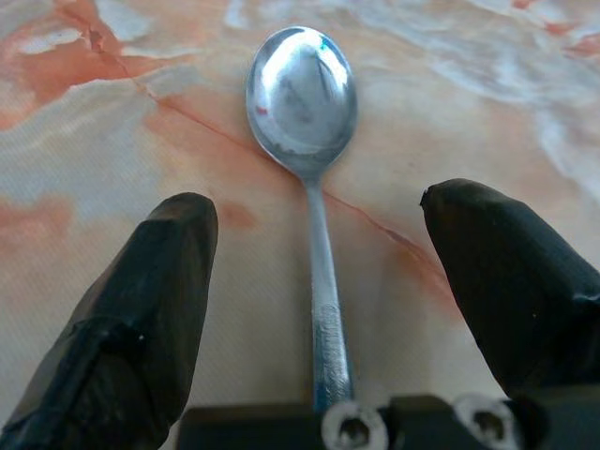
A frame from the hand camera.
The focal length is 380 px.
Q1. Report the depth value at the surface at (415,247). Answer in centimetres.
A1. 12 centimetres.

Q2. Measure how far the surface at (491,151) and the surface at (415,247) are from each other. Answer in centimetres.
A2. 6 centimetres.

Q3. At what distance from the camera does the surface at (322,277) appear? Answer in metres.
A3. 0.11 metres.

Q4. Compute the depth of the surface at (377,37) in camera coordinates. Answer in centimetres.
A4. 18 centimetres.

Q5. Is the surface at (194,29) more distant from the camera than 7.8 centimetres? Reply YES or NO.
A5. YES.

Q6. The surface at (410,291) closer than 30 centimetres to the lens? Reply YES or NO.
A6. YES.

